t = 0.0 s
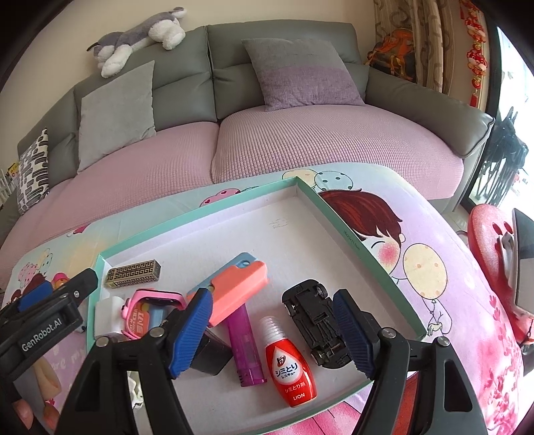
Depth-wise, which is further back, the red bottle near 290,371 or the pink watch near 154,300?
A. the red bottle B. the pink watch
B
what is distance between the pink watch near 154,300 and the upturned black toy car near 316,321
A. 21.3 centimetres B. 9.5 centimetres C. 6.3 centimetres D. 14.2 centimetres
D
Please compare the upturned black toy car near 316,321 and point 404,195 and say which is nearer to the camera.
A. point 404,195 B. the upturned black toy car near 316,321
B
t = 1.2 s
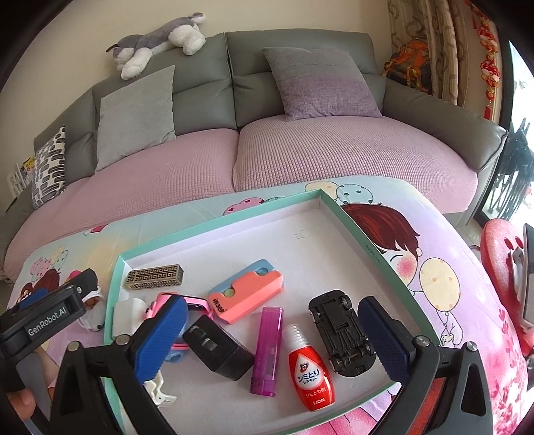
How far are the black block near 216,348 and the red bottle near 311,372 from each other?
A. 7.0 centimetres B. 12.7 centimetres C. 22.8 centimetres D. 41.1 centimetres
A
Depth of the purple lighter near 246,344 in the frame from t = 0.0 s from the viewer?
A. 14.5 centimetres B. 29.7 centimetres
A
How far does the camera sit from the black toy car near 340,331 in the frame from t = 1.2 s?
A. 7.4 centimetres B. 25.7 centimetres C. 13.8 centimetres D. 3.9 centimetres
C
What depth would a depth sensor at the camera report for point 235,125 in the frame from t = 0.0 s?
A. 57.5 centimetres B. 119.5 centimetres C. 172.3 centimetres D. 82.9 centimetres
A
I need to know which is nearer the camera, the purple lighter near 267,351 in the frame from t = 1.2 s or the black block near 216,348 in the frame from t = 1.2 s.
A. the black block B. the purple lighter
A
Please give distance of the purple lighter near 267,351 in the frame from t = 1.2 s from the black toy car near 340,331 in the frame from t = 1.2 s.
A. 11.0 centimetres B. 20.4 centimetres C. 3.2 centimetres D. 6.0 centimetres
D
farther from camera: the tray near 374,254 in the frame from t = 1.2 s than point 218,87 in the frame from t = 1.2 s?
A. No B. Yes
A
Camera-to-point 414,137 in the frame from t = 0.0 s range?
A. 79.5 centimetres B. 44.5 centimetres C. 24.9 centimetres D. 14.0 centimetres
B
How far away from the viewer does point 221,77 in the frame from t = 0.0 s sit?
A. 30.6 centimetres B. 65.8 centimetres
B
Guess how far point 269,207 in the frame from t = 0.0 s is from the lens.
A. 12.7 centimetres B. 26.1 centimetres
B
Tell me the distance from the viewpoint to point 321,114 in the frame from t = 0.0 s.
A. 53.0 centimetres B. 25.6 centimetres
A
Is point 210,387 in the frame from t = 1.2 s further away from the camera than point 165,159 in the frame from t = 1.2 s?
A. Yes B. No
B
